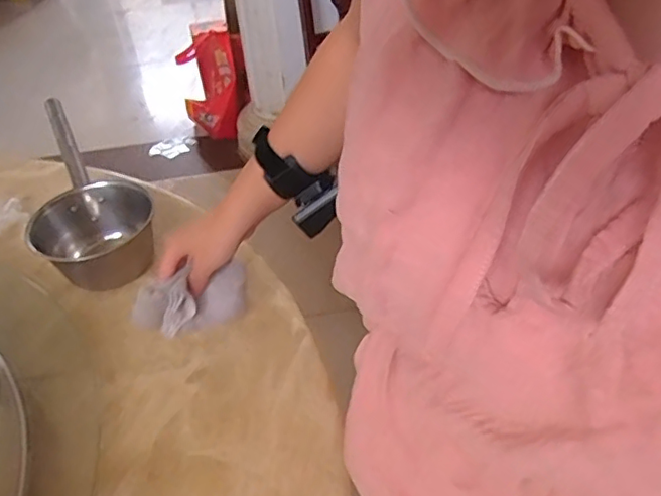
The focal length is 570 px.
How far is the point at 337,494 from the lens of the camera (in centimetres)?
53.1

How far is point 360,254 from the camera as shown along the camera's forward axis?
9.85 inches

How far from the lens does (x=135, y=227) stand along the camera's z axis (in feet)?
2.66

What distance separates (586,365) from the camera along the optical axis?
18.4 cm

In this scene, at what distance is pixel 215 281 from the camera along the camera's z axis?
2.009ft

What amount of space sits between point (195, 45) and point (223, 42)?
10.9 cm

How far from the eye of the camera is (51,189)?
928 mm

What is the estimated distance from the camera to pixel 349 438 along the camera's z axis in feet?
1.48

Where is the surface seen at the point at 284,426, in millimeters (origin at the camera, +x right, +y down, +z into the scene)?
(-48, 186, 590)

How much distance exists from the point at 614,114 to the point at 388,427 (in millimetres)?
288

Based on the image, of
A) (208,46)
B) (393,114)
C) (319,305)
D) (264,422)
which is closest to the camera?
(393,114)

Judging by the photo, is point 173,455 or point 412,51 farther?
point 173,455

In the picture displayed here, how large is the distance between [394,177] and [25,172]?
910mm

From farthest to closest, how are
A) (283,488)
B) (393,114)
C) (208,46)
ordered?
(208,46)
(283,488)
(393,114)

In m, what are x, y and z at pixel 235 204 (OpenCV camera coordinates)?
(-0.089, -0.041, 0.533)

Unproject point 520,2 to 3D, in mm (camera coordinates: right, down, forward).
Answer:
(59, -76, 177)

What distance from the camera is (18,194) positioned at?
905 mm

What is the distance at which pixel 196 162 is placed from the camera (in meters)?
2.26

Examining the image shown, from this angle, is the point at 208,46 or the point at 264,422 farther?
the point at 208,46

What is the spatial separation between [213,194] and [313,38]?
659 millimetres

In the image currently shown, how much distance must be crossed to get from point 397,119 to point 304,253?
1.48 m

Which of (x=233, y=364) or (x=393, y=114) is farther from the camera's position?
(x=233, y=364)

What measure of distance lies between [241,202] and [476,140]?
35.9cm
